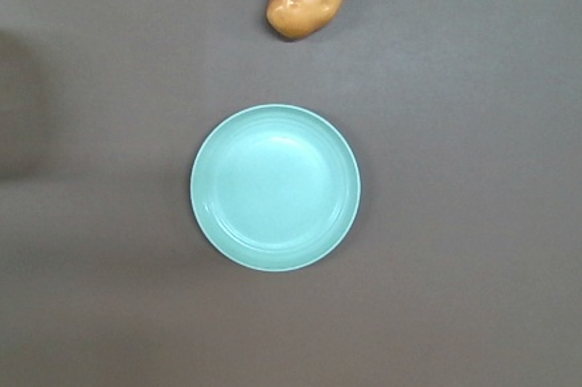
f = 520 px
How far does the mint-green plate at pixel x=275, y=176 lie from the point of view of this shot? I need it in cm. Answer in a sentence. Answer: In this image, the depth of the mint-green plate at pixel x=275, y=176 is roughly 60.9 centimetres.
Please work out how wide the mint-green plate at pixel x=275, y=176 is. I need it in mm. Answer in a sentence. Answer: To fit around the mint-green plate at pixel x=275, y=176, the fingers should spread 198 millimetres.
